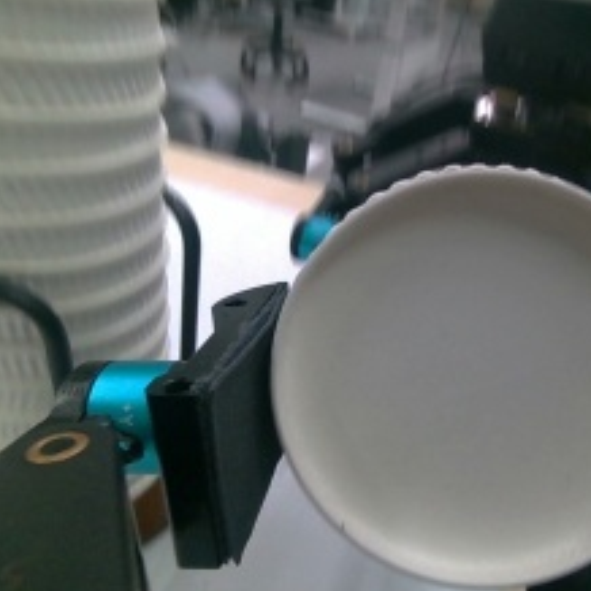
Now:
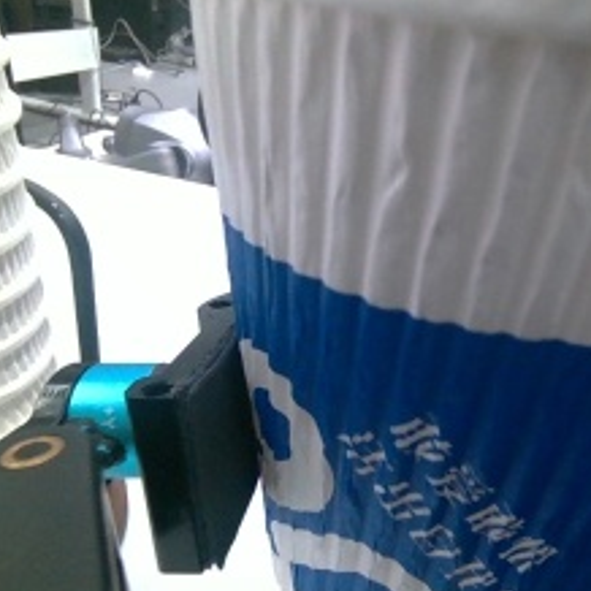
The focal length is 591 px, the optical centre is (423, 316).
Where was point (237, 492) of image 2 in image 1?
on the gripper
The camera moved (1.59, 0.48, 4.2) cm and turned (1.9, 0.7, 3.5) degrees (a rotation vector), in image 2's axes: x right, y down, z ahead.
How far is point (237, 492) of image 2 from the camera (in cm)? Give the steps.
Match in image 1: it moves with the camera, so can't triangulate
Depth ≈ 8.2 cm
